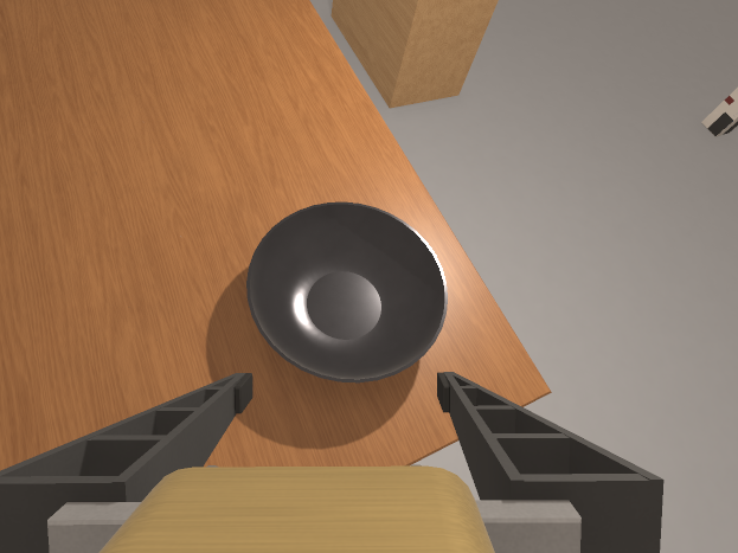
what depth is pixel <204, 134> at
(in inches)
Estimated at 21.8 inches.
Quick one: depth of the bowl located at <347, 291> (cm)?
48.1 centimeters, roughly.
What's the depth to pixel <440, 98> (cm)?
About 189.5 centimeters.
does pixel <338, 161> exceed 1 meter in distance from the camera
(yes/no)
no
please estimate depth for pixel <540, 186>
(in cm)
I'd say 175.5 centimeters.
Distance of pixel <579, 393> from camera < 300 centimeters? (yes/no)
yes
